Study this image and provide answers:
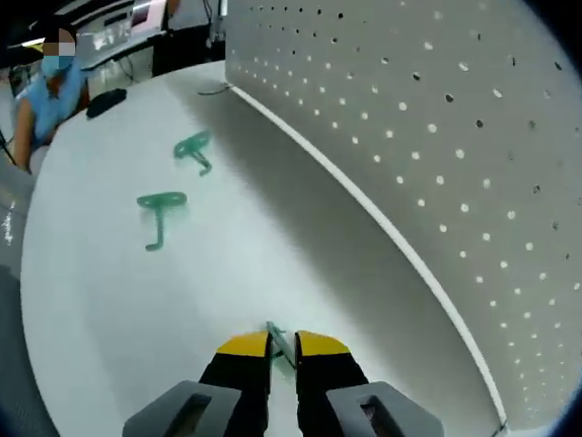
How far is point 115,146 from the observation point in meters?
0.20

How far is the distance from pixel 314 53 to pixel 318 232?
0.539 feet

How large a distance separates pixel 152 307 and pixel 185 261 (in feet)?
0.14

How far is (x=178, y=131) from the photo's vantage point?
228 millimetres

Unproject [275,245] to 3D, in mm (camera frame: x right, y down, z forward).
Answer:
(-12, 20, 157)

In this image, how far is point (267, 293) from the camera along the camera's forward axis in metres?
0.14

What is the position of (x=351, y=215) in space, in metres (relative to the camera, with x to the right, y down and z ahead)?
(0.053, -0.003, 0.185)

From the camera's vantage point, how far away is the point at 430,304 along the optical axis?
145 millimetres

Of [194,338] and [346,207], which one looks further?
[346,207]

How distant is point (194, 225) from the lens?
156 mm

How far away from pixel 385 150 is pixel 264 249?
121mm

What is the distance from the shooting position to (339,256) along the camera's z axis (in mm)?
160

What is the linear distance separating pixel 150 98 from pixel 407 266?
0.46 m

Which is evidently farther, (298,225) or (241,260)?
(298,225)

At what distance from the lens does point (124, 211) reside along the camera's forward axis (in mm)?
153

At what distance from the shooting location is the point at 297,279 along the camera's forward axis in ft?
0.47

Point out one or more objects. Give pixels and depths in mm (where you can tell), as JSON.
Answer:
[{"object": "plate", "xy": [442, 133], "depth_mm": 105}, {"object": "green hook", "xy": [277, 339]}]

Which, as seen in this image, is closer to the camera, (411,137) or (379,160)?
(411,137)
